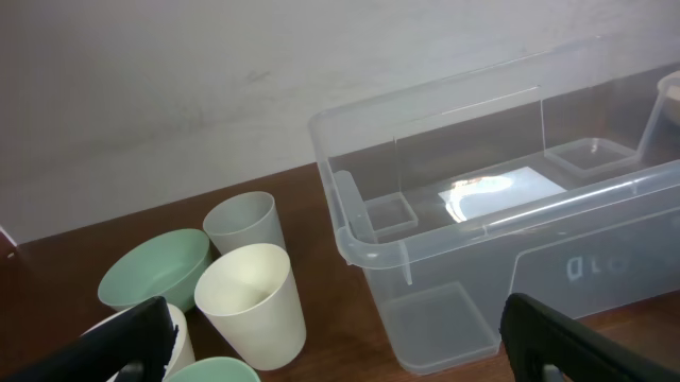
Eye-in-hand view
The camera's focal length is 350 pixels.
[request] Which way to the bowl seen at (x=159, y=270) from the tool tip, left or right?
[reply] Left.
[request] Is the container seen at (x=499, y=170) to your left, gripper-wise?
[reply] No.
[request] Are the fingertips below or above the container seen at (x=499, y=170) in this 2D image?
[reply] Below.
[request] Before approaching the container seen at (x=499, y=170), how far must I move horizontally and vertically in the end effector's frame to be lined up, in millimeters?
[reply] 209mm right, 103mm down.
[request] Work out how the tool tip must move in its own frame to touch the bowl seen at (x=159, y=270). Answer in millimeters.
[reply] 231mm left, 209mm down, 276mm forward.
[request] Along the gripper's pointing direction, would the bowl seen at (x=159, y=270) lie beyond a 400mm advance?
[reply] No.
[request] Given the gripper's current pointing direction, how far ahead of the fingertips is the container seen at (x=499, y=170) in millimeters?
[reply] Around 351mm.
